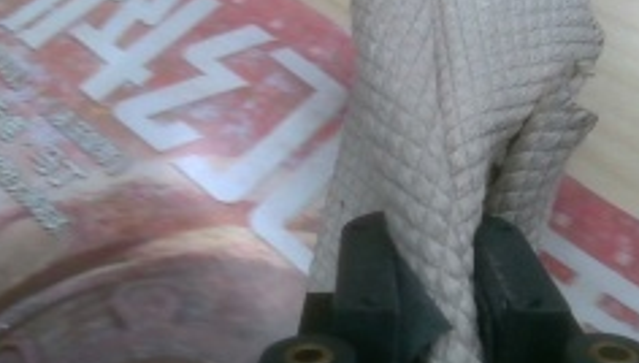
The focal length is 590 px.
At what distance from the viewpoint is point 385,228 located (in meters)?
0.087

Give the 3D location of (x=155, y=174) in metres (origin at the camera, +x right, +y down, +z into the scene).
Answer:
(-0.035, -0.001, 0.130)

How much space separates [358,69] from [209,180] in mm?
49

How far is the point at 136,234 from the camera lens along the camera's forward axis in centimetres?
12.4

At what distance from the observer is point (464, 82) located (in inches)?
3.67

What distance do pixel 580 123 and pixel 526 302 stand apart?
45 mm

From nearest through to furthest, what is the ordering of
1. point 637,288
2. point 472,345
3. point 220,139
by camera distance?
point 472,345 → point 637,288 → point 220,139

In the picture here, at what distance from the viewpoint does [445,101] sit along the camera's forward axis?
0.299 feet

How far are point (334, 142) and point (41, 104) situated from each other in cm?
6.9

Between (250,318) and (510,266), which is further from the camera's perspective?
(250,318)

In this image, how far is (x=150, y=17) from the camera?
15.4cm

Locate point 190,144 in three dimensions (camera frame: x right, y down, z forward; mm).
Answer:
(-28, -8, 134)

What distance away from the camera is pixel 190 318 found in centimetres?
11.4

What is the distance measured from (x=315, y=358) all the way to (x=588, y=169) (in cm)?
9.2

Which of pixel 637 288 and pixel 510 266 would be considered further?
pixel 637 288

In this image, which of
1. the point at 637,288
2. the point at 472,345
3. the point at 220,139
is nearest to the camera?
the point at 472,345

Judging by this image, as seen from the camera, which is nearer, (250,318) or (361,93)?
(361,93)

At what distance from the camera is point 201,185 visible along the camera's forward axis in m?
0.128

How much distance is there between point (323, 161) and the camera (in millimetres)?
130

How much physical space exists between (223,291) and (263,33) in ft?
0.217

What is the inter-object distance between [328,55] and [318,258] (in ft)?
0.178

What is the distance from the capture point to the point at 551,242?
113 millimetres

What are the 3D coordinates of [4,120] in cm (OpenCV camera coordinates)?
(-7.2, -1.4, 14.2)
